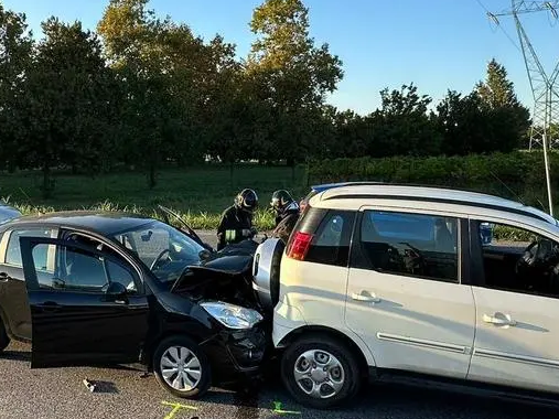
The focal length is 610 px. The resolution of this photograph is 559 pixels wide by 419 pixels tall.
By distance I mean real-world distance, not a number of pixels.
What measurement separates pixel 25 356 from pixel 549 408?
4.60 metres

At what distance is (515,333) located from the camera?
4.48 m

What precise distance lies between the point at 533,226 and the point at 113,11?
49421mm

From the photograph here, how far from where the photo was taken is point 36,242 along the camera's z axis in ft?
17.2

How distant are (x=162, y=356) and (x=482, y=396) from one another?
2424 millimetres

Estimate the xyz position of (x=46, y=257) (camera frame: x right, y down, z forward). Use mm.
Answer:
(-2050, 422, 5216)

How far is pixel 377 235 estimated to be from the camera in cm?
479

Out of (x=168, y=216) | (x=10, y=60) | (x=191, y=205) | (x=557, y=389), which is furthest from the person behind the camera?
(x=10, y=60)

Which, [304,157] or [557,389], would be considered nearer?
[557,389]

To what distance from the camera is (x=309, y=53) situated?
4659 centimetres

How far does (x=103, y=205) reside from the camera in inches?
814

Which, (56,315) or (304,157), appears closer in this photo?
(56,315)

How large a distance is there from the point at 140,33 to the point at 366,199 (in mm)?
47757

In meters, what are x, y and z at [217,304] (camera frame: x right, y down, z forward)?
(-0.52, 0.78, 5.05)

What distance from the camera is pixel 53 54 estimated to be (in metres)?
31.0

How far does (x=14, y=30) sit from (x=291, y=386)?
150 feet

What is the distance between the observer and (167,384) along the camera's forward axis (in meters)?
5.03

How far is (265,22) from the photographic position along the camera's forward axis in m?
47.1

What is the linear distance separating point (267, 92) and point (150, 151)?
11690 millimetres

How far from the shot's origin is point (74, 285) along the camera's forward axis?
512 centimetres

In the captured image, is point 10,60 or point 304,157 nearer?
point 304,157

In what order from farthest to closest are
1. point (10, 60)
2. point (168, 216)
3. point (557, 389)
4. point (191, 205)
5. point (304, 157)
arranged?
point (10, 60) → point (304, 157) → point (191, 205) → point (168, 216) → point (557, 389)

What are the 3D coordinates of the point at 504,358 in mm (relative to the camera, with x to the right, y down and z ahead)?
(1544, 1034, 4523)
